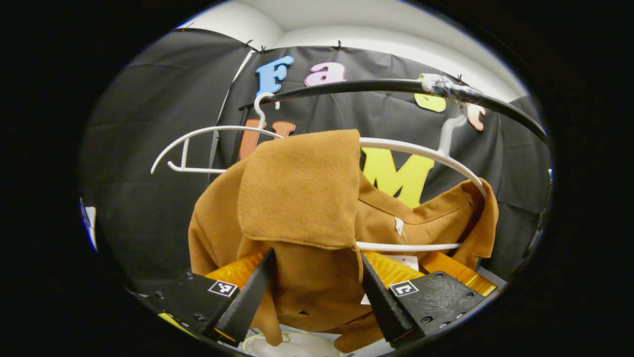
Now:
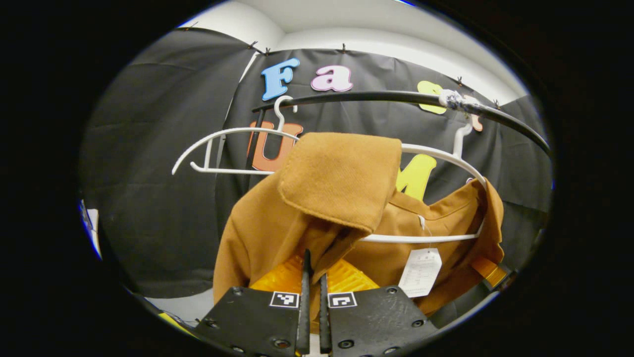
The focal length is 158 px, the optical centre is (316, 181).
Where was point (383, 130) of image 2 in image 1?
[378, 128]
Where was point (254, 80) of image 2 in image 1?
[248, 78]
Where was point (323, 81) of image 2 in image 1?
[317, 78]
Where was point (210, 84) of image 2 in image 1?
[204, 83]
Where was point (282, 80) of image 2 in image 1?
[276, 78]
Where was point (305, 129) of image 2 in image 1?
[297, 127]
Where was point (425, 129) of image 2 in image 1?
[422, 128]
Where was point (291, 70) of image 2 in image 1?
[285, 68]
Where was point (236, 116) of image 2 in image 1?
[230, 114]
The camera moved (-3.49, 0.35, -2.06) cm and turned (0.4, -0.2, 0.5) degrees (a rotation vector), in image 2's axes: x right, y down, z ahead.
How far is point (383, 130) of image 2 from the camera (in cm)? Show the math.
Same point in image 1: (378, 128)
Lens distortion: too large to triangulate
Depth ≈ 65.6 cm
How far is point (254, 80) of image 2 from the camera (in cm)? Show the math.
Same point in image 1: (248, 78)
Lens distortion: too large to triangulate
Depth ≈ 76.0 cm
